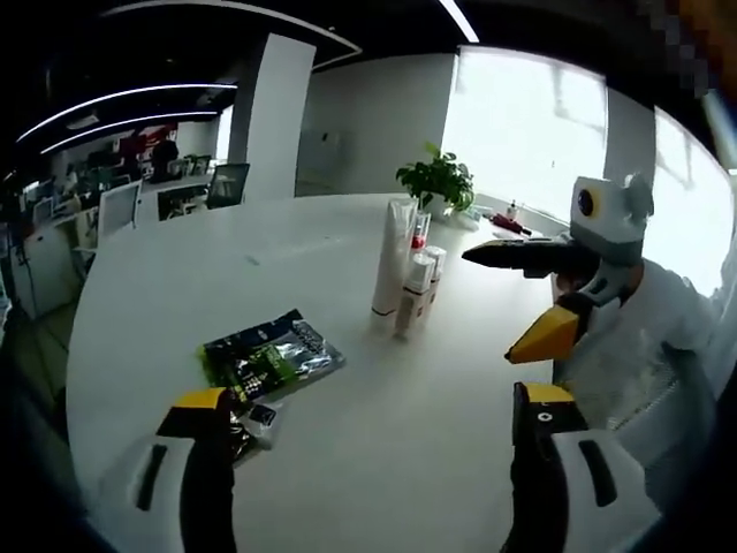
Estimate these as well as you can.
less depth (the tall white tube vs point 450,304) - The tall white tube
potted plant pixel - 439,179
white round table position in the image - 207,264
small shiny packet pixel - 259,421
